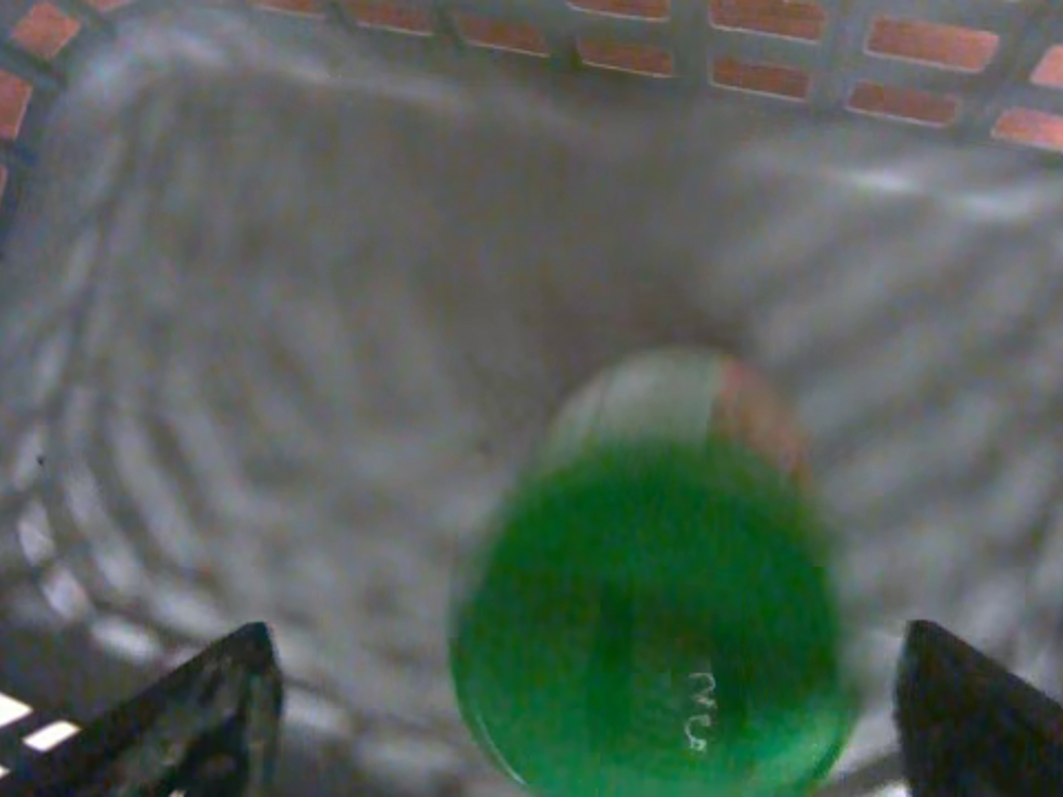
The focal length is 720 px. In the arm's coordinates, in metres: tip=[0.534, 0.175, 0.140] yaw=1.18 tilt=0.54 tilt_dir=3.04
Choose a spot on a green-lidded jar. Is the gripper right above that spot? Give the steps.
Green-lidded jar: pixel (647, 623)
Spot straight below the gripper: (600, 647)
Gap right in the picture: about 0.007 m
Gap up in the picture: about 0.003 m
Picture right, in the arm's axes = (cos(yaw), sin(yaw)) = (cos(1.18), sin(1.18)) = (0.381, 0.925)
Picture up, in the arm's axes = (-sin(yaw), cos(yaw)) = (-0.925, 0.381)
Move = gap right * picture right + gap up * picture up = 0.007 * (0.381, 0.925) + 0.003 * (-0.925, 0.381) = (0.000, 0.008) m
Goal = tip + move = (0.534, 0.175) + (0.000, 0.008) = (0.534, 0.183) m
Length of the move = sqrt(0.000^2 + 0.008^2) = 0.008 m
Lined up (within 0.02 m)? 0.008 < 0.02, so yes
